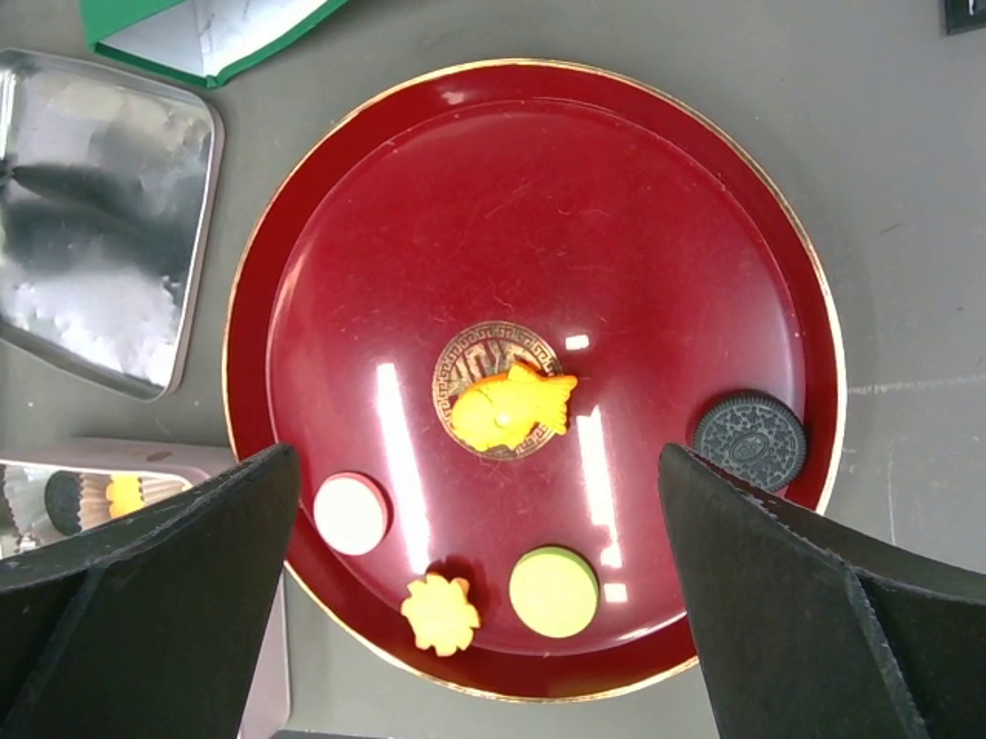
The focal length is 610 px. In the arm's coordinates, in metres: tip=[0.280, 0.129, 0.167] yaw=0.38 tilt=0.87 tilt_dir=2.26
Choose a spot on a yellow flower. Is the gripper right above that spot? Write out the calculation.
Yellow flower: pixel (439, 611)
Where the gripper would land: (585, 401)
Offset right in the picture ≈ -0.072 m
Offset up in the picture ≈ -0.112 m
Picture right, in the arm's axes = (cos(yaw), sin(yaw)) = (cos(0.38), sin(0.38)) = (0.929, 0.371)
Picture up, in the arm's axes = (-sin(yaw), cos(yaw)) = (-0.371, 0.929)
Move = offset right * picture right + offset up * picture up = -0.072 * (0.929, 0.371) + (-0.112) * (-0.371, 0.929) = (-0.025, -0.131) m
Goal = tip + move = (0.280, 0.129) + (-0.025, -0.131) = (0.255, -0.002) m
Distance to move = sqrt((-0.025)^2 + (-0.131)^2) = 0.133 m
Lined up (within 0.02 m)? 0.133 >= 0.02, so no
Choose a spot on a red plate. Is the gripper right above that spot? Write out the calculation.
Red plate: pixel (549, 199)
Where the gripper would land: (585, 401)
Offset right in the picture ≈ -0.018 m
Offset up in the picture ≈ 0.095 m
Picture right, in the arm's axes = (cos(yaw), sin(yaw)) = (cos(0.38), sin(0.38)) = (0.929, 0.371)
Picture up, in the arm's axes = (-sin(yaw), cos(yaw)) = (-0.371, 0.929)
Move = offset right * picture right + offset up * picture up = -0.018 * (0.929, 0.371) + 0.095 * (-0.371, 0.929) = (-0.052, 0.082) m
Goal = tip + move = (0.280, 0.129) + (-0.052, 0.082) = (0.228, 0.211) m
Distance to move = sqrt((-0.052)^2 + 0.082^2) = 0.097 m
Lined up (within 0.02 m)? 0.097 >= 0.02, so no
